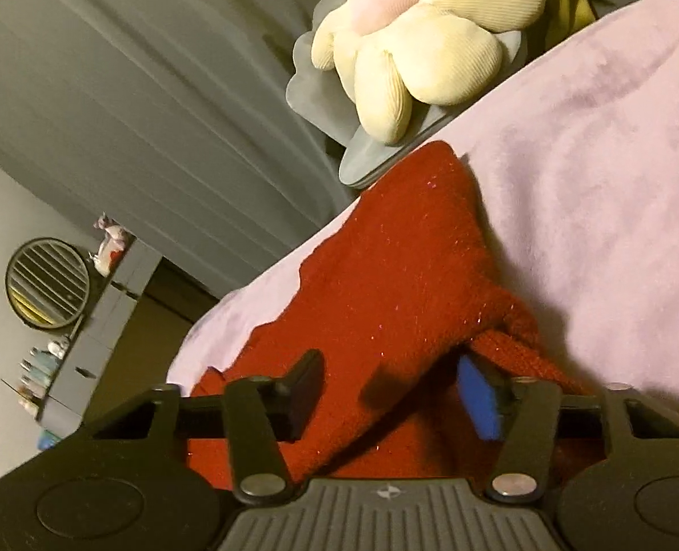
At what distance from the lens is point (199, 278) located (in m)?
1.804

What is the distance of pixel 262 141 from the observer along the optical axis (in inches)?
45.73

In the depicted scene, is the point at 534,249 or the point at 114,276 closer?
the point at 534,249

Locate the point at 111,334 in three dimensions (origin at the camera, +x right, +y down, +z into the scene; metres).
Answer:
(-0.886, 0.232, 1.462)

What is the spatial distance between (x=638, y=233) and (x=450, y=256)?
0.272 feet

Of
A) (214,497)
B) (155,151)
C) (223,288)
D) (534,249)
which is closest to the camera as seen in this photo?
(214,497)

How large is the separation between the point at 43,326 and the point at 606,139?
2.033 metres

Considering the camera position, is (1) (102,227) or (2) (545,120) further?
(1) (102,227)

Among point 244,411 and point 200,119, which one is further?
point 200,119

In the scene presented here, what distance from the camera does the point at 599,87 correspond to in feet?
0.710

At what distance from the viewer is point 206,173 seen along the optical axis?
4.268 ft

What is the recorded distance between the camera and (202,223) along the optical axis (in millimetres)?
1502

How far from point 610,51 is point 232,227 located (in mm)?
1377

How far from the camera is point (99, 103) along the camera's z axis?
3.783 ft

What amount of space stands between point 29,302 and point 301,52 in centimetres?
160.4

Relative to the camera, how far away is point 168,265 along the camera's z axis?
6.251 ft

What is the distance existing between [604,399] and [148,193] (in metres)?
1.603

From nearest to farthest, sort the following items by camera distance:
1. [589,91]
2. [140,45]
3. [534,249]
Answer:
1. [534,249]
2. [589,91]
3. [140,45]

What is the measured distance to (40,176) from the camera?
61.03 inches

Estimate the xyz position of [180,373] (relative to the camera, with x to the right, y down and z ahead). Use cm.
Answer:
(-26.2, 16.0, 65.1)

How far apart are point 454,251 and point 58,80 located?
1.529 metres

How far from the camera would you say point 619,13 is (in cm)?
23.8

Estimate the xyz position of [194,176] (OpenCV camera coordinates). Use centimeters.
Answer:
(-48.8, -32.0, 132.8)
